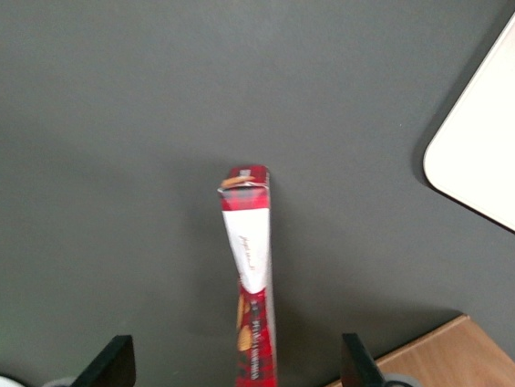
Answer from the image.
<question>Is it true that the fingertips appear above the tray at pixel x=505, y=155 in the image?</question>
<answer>no</answer>
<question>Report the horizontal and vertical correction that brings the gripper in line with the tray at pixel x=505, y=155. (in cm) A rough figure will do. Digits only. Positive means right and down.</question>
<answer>[27, -9]</answer>
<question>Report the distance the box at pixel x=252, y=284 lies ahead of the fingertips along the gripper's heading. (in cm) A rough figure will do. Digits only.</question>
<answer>14</answer>
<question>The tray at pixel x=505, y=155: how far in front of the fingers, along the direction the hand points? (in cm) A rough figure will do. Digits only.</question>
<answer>22</answer>
